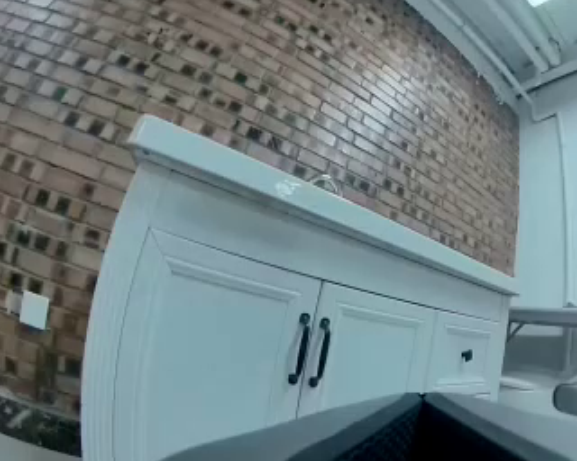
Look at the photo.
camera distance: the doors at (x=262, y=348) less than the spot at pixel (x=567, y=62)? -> yep
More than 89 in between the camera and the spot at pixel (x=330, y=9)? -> nope
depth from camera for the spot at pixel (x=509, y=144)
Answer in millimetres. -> It's about 1425 mm away.
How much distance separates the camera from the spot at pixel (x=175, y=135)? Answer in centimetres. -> Depth: 41.1 cm.
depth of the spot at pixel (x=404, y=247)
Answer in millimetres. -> The camera is 497 mm from the spot at pixel (x=404, y=247).
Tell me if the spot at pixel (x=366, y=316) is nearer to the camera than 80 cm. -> yep
